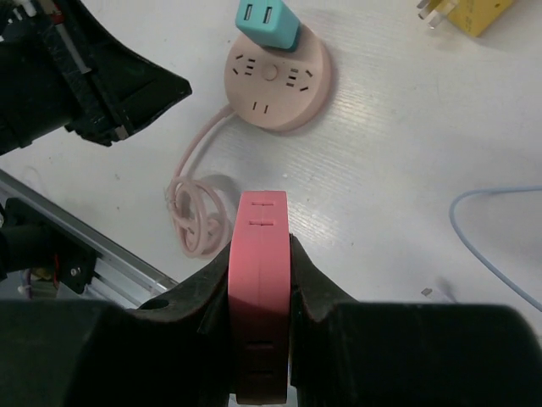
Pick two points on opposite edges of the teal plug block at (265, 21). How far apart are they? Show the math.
Physical size ≈ 5.4 cm
Edges: (236, 16), (299, 28)
Apparent size = √((299 - 236)² + (28 - 16)²) = 64 px
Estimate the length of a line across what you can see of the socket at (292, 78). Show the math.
Physical size ≈ 10.3 cm
Edges: (225, 88), (331, 73)
Apparent size = √((331 - 225)² + (88 - 73)²) = 107 px
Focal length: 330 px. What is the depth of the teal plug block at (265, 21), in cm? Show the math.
Depth = focal length · physical size / apparent size = 330 · 5.4 / 64 = 27.8 cm
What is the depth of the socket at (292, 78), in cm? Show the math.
Depth = focal length · physical size / apparent size = 330 · 10.3 / 107 = 31.8 cm
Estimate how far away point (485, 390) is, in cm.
2.9
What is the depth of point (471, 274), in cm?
27.7
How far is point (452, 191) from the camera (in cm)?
27.8
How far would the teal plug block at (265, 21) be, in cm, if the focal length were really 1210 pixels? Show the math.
Depth = focal length · physical size / apparent size = 1210 · 5.4 / 64 = 102.1 cm
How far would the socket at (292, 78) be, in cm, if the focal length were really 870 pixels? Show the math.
Depth = focal length · physical size / apparent size = 870 · 10.3 / 107 = 83.7 cm
